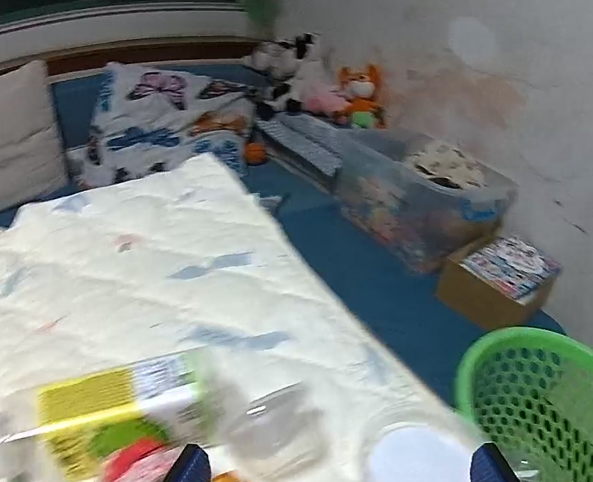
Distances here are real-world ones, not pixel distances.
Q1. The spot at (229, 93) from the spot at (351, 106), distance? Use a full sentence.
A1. The 3D distance between the spot at (229, 93) and the spot at (351, 106) comes to 46.4 centimeters.

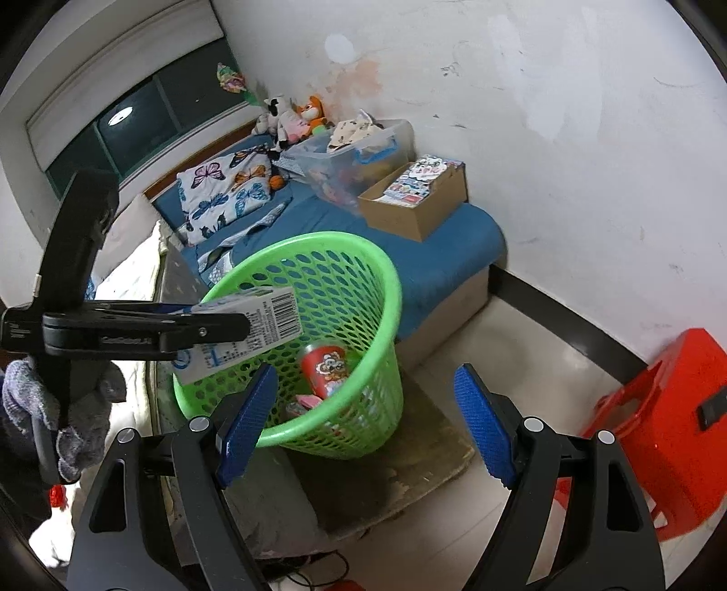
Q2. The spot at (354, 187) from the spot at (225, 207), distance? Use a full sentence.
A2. The 3D distance between the spot at (354, 187) and the spot at (225, 207) comes to 90.2 centimeters.

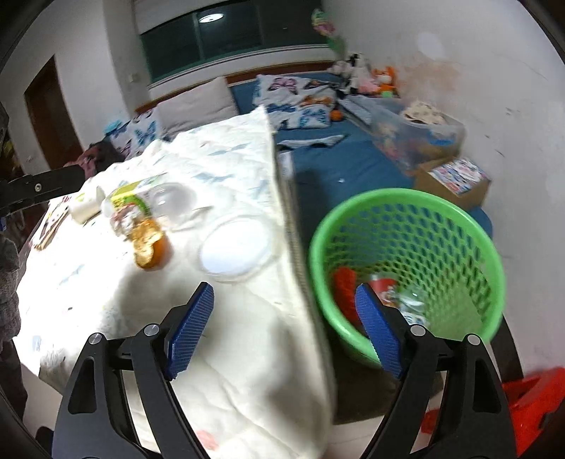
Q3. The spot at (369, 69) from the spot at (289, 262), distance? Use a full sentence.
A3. The 3D distance between the spot at (369, 69) and the spot at (289, 262) comes to 161.3 centimeters.

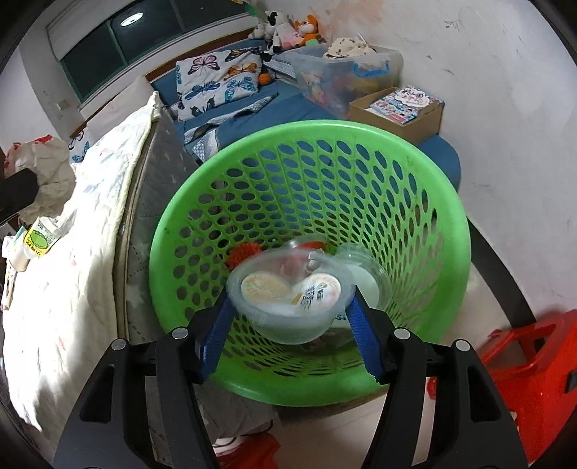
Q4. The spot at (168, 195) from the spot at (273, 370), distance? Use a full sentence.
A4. The 3D distance between the spot at (168, 195) and the spot at (273, 370) comes to 27.5 centimeters.

